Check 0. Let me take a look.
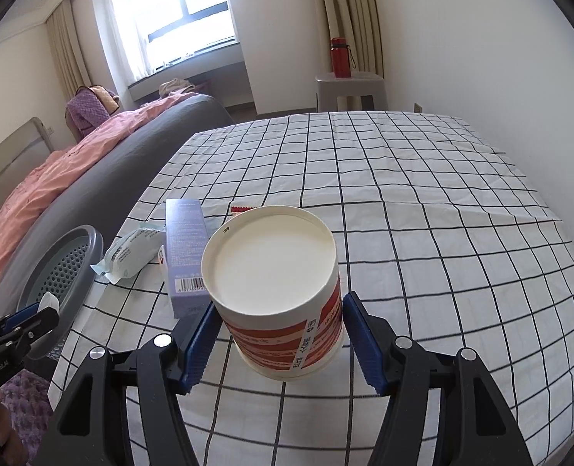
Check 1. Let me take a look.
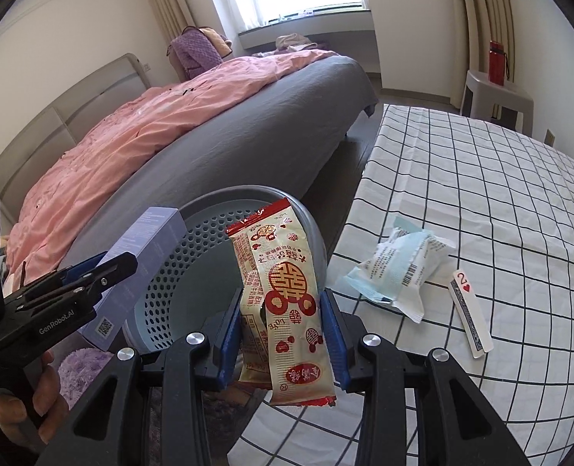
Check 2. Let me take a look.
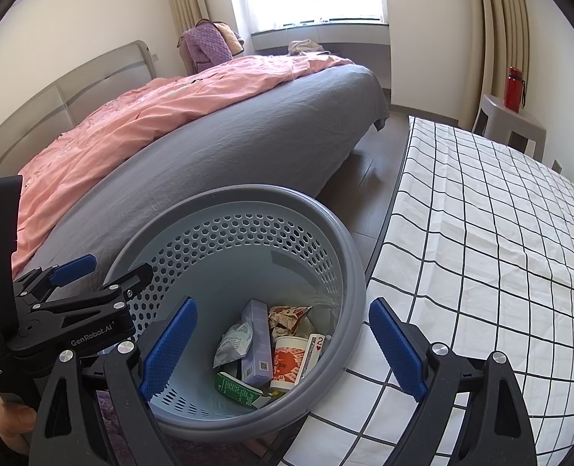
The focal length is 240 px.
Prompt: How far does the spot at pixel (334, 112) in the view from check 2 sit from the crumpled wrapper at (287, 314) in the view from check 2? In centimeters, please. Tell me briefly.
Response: It's about 56cm.

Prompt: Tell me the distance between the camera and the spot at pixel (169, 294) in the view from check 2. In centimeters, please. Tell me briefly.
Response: It's 29cm away.

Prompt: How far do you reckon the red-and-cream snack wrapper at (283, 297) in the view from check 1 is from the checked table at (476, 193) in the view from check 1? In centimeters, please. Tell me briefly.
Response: About 31cm apart.

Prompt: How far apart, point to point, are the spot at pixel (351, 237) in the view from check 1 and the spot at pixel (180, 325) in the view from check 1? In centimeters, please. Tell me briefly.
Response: They're about 29cm apart.

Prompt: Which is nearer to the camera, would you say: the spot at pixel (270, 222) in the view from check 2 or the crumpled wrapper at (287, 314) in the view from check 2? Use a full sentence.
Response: The spot at pixel (270, 222) in the view from check 2 is nearer the lens.

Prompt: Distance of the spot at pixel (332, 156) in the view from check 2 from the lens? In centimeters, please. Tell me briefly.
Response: Estimated at 68cm.

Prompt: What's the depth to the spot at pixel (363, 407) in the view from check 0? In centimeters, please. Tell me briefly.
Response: I'd say 12cm.

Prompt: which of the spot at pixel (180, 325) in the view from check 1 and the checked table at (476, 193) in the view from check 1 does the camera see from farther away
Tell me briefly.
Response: The spot at pixel (180, 325) in the view from check 1.

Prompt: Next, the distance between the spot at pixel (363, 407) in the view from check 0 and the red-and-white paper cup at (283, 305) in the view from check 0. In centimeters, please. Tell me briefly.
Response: It comes to 11cm.

